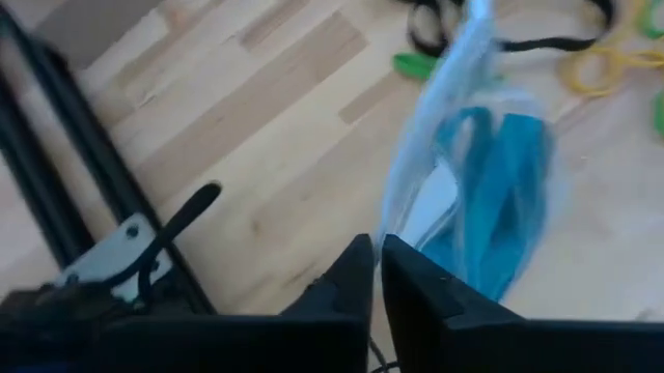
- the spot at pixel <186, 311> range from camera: 23.2 centimetres
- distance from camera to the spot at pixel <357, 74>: 26.8 centimetres
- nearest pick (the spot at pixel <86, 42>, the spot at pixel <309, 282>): The spot at pixel <309, 282>
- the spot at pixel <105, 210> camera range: 27.2 centimetres
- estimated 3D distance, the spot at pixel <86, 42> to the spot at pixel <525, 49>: 35.5 centimetres
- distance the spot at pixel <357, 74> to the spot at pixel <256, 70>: 8.6 centimetres
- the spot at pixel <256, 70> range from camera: 28.3 centimetres
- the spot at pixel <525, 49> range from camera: 24.2 centimetres
